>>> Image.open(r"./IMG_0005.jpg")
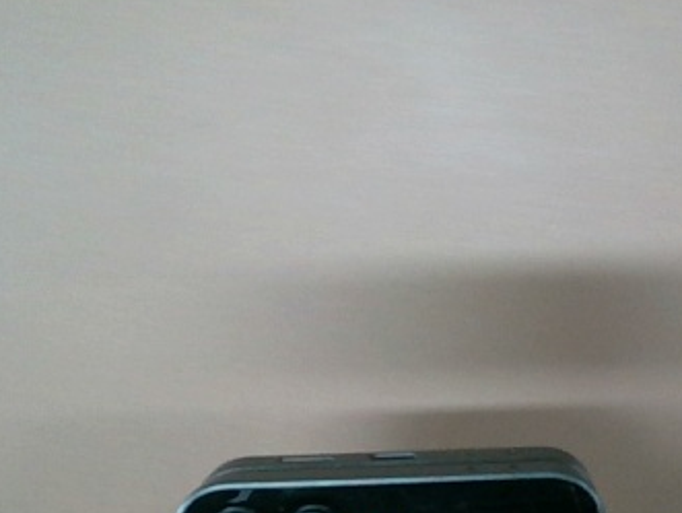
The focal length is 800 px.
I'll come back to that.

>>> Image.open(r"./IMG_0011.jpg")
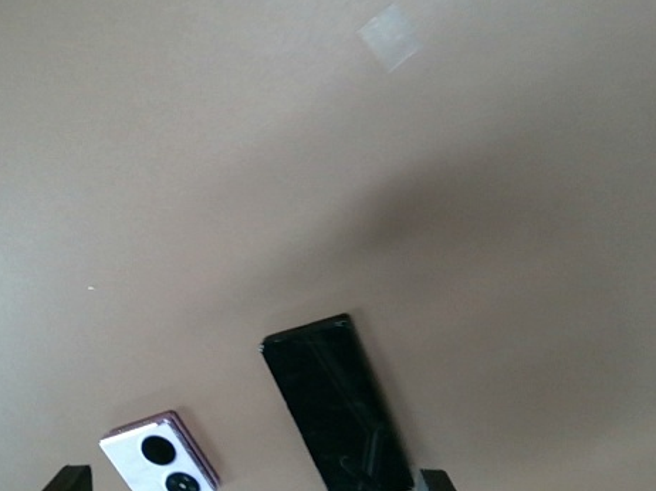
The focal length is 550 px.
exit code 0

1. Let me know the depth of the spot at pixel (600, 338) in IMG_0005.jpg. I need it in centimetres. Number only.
21.4
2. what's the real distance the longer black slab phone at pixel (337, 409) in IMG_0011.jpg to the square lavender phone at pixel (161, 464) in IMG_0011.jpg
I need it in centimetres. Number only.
16.4
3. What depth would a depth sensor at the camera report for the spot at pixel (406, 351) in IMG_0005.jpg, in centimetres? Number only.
22.6
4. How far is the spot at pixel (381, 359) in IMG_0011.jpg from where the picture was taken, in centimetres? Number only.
40.3
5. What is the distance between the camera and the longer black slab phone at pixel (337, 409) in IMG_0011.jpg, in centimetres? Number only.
40.8
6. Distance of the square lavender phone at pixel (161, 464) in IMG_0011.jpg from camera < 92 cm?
yes
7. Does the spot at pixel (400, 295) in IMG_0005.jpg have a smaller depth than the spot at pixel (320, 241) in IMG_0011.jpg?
yes
